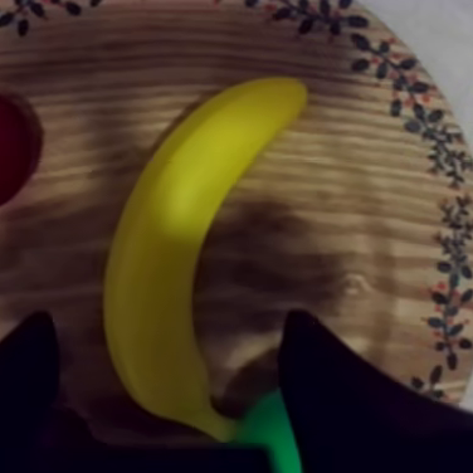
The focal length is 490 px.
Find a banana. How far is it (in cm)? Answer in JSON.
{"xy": [166, 252], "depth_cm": 16.2}
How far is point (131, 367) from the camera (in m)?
0.171
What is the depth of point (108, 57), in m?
0.185
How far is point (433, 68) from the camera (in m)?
0.188
